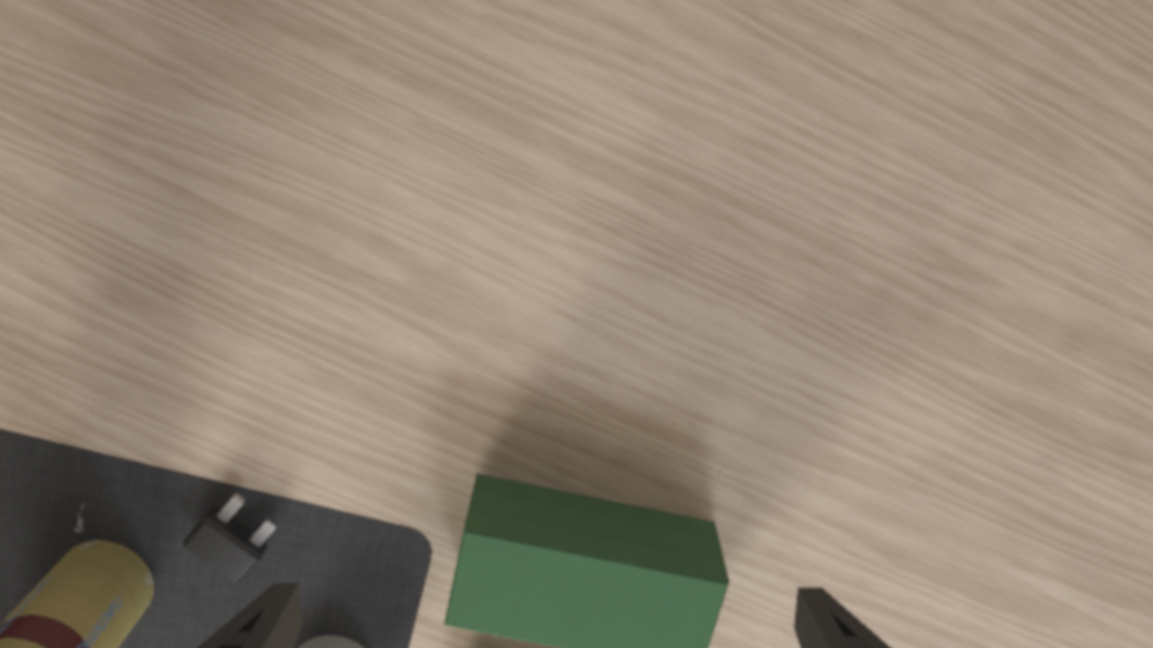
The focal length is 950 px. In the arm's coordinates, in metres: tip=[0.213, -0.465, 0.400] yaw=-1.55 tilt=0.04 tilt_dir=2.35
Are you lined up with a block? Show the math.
Block: pixel (588, 574)
Going straight down, the gripper lands at: (572, 212)
Offset right in the picture ≈ 0.011 m
Offset up in the picture ≈ -0.167 m
Picture right, in the arm's axes = (cos(yaw), sin(yaw)) = (cos(-1.55), sin(-1.55)) = (0.021, -1.000)
Picture up, in the arm's axes = (-sin(yaw), cos(yaw)) = (1.000, 0.021)
Move = offset right × picture right + offset up × picture up = 0.011 × (0.021, -1.000) + (-0.167) × (1.000, 0.021) = (-0.167, -0.015) m
Goal = tip + move = (0.213, -0.465) + (-0.167, -0.015) = (0.046, -0.480) m
Distance to move = √((-0.167)² + (-0.015)²) = 0.168 m
Lined up (within 0.02 m)? 0.168 ≥ 0.02, so no
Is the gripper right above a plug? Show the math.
Plug: pixel (228, 541)
Going straight down, the gripper lands at: (572, 212)
Offset right in the picture ≈ -0.183 m
Offset up in the picture ≈ -0.179 m
Picture right, in the arm's axes = (cos(yaw), sin(yaw)) = (cos(-1.55), sin(-1.55)) = (0.021, -1.000)
Picture up, in the arm's axes = (-sin(yaw), cos(yaw)) = (1.000, 0.021)
Move = offset right × picture right + offset up × picture up = -0.183 × (0.021, -1.000) + (-0.179) × (1.000, 0.021) = (-0.183, 0.179) m
Goal = tip + move = (0.213, -0.465) + (-0.183, 0.179) = (0.030, -0.286) m
Distance to move = √((-0.183)² + 0.179²) = 0.256 m
Lined up (within 0.02 m)? 0.256 ≥ 0.02, so no
